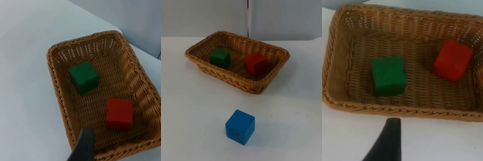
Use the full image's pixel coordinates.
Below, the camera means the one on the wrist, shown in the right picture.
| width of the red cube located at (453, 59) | 5 centimeters |
